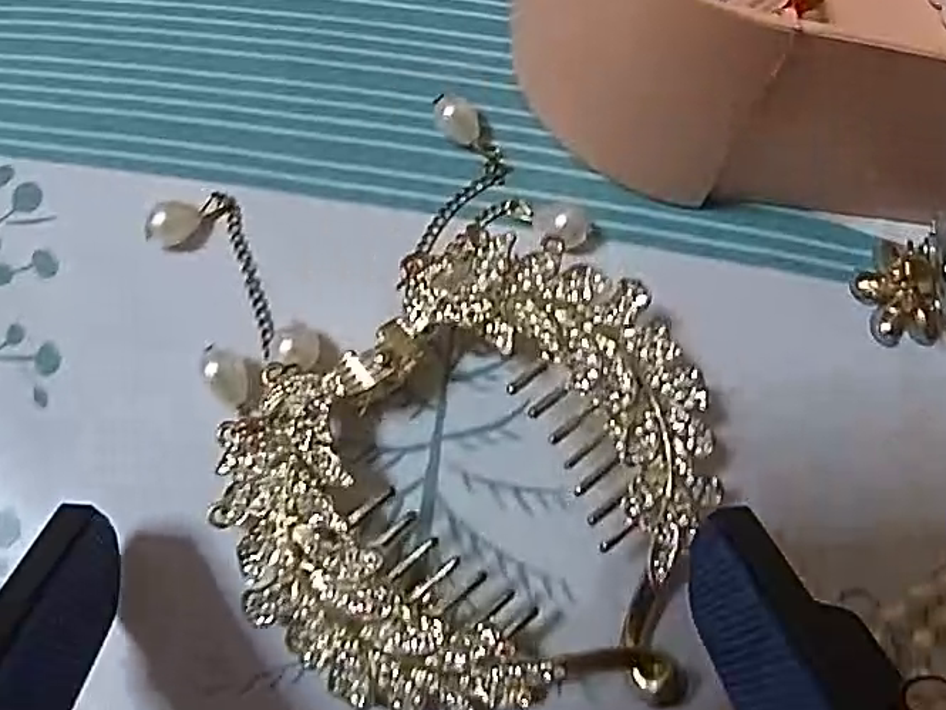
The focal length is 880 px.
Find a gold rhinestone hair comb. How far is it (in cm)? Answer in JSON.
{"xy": [363, 594], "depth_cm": 12.0}
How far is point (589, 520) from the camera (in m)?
0.125
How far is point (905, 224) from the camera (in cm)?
14.5
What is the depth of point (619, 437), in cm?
13.0
